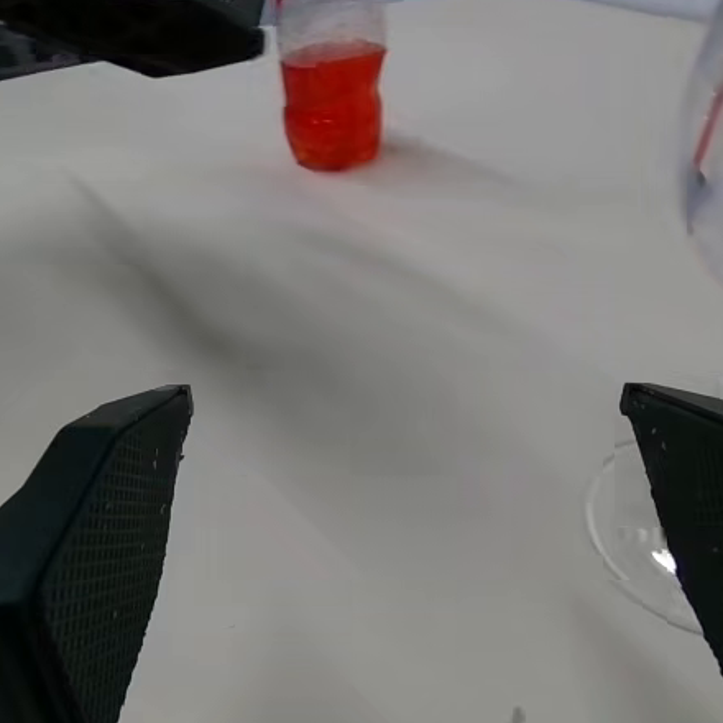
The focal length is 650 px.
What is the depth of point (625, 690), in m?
0.15
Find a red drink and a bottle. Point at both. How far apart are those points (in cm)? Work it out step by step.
Red drink: pixel (331, 79), depth ~ 37.3 cm
Bottle: pixel (331, 27), depth ~ 36.0 cm
Gap in the image plane ~ 2.4 cm
Depth gap = 37.3 - 36.0 = 1.3 cm
Distance = sqrt(gap in the image plane**2 + depth gap**2) = sqrt(2.4**2 + 1.3**2) = 2.7 cm
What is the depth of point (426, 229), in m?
0.35
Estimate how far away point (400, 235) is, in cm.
34.5
